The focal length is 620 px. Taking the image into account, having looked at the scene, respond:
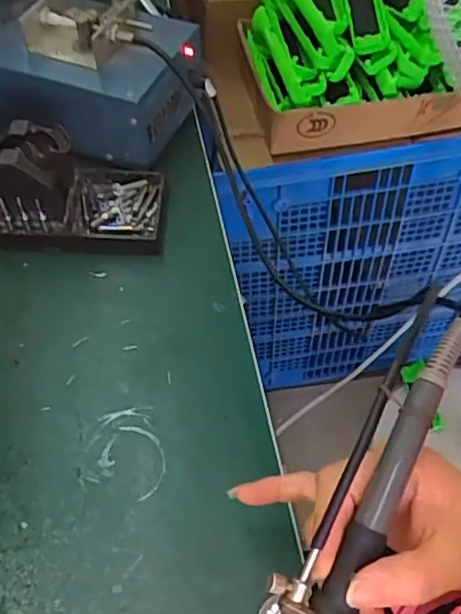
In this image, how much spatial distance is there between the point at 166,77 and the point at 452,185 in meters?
0.54

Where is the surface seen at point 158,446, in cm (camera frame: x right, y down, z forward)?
(-4.5, 8.6, 37.1)

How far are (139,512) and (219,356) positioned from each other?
11.9cm

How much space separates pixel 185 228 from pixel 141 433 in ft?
0.59

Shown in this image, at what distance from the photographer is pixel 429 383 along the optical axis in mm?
246

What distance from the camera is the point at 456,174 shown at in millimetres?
880

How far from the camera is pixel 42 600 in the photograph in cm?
31.3

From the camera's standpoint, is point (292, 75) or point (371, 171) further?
point (371, 171)

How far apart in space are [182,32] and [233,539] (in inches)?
15.64

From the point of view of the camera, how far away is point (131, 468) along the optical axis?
0.36m

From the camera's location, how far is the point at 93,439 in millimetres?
374

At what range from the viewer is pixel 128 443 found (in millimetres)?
372

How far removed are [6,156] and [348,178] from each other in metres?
0.52

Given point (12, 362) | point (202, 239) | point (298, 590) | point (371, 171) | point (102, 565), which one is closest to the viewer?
point (298, 590)

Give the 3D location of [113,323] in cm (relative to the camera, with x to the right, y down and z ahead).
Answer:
(-8.2, 1.2, 43.1)

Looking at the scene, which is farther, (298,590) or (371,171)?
(371,171)

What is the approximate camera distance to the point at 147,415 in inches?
15.18

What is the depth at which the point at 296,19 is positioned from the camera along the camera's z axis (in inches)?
30.78

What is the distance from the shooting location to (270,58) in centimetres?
82.2

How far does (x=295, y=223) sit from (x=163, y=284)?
0.47m

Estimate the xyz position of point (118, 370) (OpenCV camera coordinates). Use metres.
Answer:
(-0.075, 0.043, 0.406)

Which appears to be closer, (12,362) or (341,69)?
(12,362)

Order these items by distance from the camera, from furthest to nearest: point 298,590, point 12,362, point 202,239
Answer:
point 202,239 → point 12,362 → point 298,590
